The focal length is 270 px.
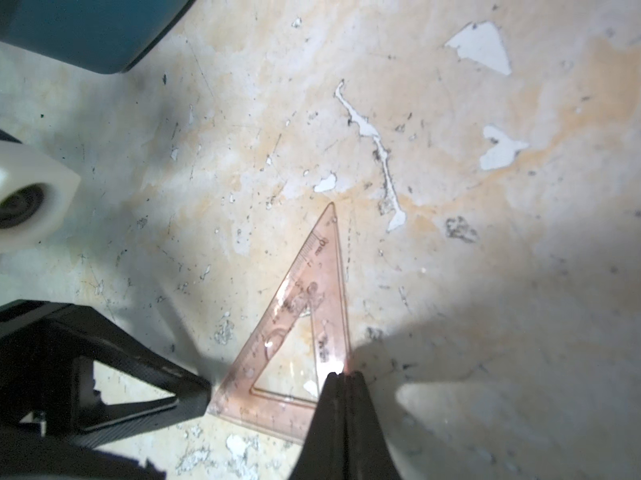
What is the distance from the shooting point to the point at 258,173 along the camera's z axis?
126 mm

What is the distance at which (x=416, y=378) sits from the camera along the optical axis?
0.286 feet

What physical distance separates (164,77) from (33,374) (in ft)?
0.516

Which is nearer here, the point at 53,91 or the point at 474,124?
the point at 474,124

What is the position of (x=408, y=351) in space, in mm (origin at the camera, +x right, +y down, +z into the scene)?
(30, 35, 89)

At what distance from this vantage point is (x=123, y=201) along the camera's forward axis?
0.202 metres

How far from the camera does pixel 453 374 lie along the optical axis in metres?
0.081

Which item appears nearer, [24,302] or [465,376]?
[465,376]

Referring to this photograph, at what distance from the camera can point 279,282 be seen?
12.0cm

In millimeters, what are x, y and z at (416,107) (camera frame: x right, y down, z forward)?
(32, -41, 86)

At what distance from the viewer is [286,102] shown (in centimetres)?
11.6

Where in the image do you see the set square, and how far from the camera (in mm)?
(296, 313), 115 mm

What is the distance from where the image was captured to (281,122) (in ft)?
0.388

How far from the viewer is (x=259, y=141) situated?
126 millimetres

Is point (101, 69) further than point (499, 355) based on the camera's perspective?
Yes

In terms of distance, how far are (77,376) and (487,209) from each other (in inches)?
7.31

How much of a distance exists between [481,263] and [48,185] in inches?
5.55
